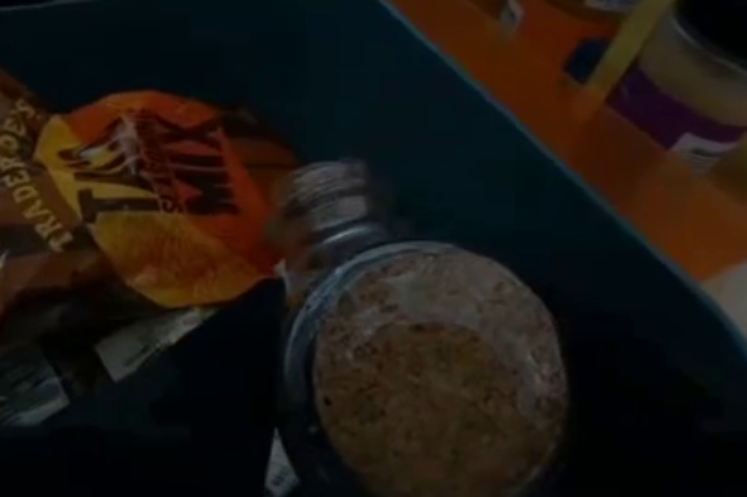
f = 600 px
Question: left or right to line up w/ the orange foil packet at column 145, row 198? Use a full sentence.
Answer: Relative to the end effector, the orange foil packet at column 145, row 198 falls on the left.

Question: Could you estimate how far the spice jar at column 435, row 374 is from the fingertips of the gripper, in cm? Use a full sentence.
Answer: Right now, the spice jar at column 435, row 374 is 3.7 centimeters from the gripper tips.

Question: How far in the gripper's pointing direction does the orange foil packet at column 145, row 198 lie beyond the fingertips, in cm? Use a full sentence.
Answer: The forward distance from the fingertips along the tool axis to the orange foil packet at column 145, row 198 is 4.7 centimeters.

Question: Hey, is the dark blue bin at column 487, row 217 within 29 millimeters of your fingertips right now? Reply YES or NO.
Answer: NO

